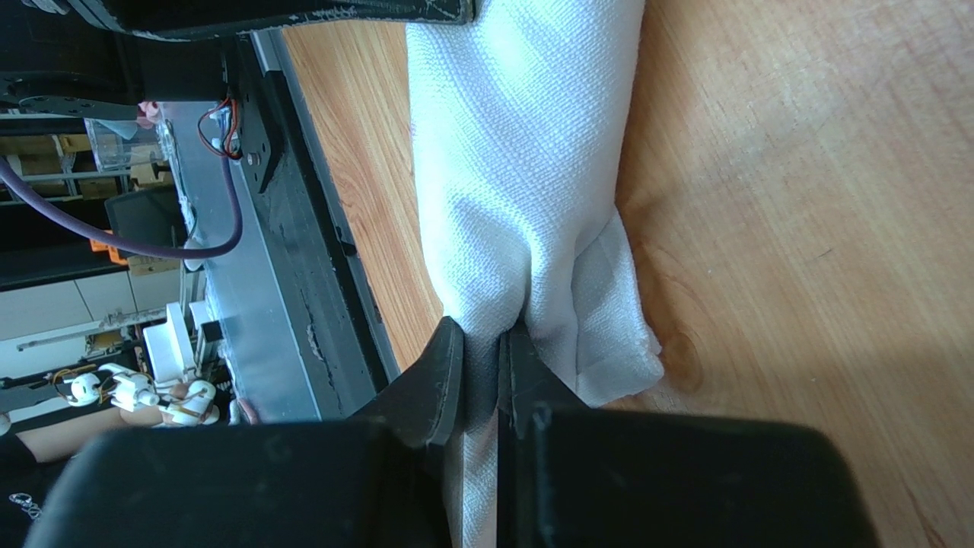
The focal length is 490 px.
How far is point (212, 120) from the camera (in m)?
0.453
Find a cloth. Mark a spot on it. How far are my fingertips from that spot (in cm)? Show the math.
Where the fingertips would meet: pixel (478, 329), depth: about 14.9 cm
Cloth: pixel (519, 77), depth: about 11.2 cm
Ahead = object depth - fingertip depth = 11.2 - 14.9 = -3.7 cm
Right of the fingertips: about 0.9 cm
Down from the fingertips: about -6.2 cm
Distance = sqrt(ahead^2 + right^2 + down^2) = sqrt((-3.7)^2 + 0.9^2 + (-6.2)^2) = 7.3 cm
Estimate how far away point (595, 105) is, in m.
0.110
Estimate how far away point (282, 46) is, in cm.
31.9
